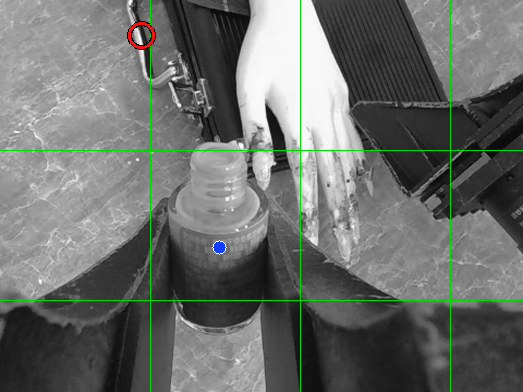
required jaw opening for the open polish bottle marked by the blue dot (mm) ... 23
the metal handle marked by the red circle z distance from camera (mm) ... 429
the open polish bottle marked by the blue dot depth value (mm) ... 109
